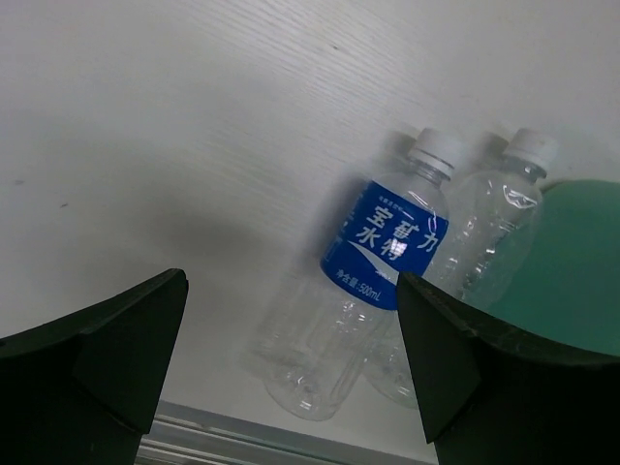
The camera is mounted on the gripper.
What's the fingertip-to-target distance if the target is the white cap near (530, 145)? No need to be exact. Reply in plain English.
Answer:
I estimate 19 cm.
